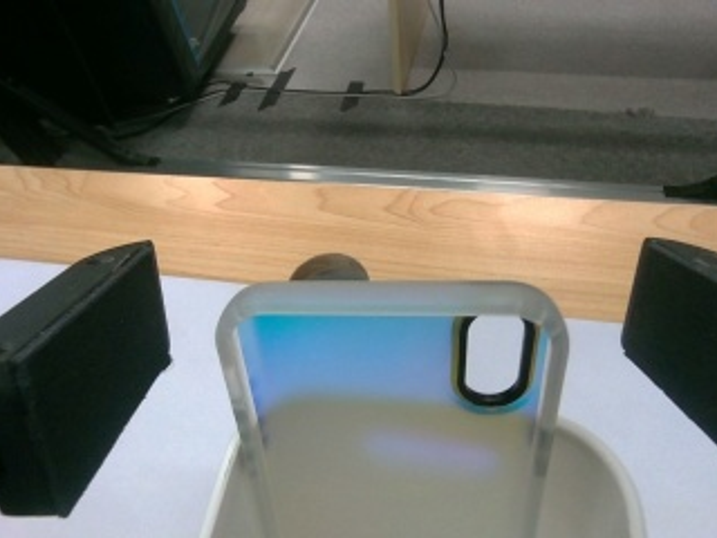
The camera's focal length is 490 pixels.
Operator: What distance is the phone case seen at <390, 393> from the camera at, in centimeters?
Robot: roughly 11.6 cm
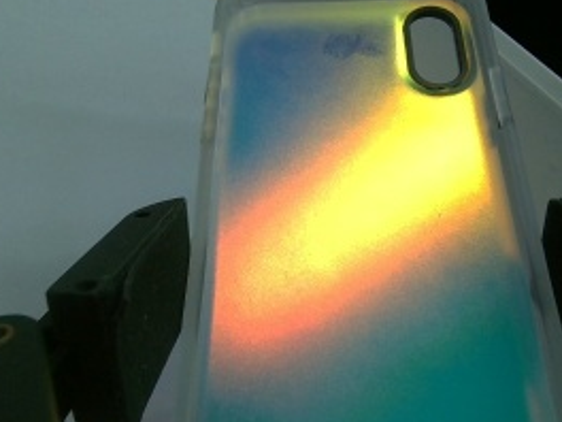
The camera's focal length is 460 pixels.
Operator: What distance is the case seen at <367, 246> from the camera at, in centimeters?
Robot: roughly 8.6 cm
